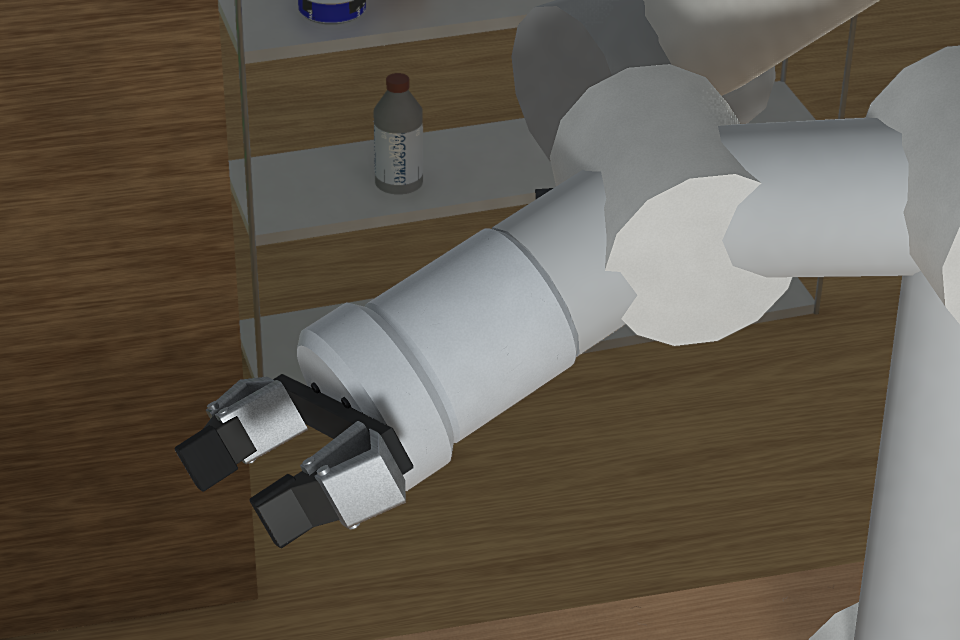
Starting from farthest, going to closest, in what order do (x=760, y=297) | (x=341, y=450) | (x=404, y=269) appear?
(x=404, y=269), (x=760, y=297), (x=341, y=450)

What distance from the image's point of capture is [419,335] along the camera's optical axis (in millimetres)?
785

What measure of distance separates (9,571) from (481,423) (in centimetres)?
178.0

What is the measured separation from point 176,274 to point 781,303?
3.634ft

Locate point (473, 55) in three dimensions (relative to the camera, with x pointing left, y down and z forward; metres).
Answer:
(0.011, -0.463, 3.721)

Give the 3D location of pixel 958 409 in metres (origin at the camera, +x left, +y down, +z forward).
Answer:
(-0.182, 0.034, 0.810)

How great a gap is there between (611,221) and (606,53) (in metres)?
0.157

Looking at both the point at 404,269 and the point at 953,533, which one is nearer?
the point at 953,533

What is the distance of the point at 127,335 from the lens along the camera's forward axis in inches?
91.69

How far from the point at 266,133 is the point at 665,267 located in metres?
2.734

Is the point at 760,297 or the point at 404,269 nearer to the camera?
the point at 760,297

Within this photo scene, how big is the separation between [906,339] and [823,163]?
0.079 metres

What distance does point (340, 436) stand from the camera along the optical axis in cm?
75.3

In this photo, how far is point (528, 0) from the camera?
8.867 ft

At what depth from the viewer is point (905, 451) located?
837 millimetres

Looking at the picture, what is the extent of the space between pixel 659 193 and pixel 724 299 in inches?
2.37

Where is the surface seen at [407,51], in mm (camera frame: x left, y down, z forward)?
(127, -471, 3730)

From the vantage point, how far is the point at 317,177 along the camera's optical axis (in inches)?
112.50

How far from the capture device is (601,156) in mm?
830

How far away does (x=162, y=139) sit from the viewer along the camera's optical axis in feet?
7.210

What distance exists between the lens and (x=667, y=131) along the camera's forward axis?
81.8 centimetres

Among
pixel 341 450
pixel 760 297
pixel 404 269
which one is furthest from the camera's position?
pixel 404 269

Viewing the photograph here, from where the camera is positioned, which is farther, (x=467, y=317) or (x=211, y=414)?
(x=211, y=414)
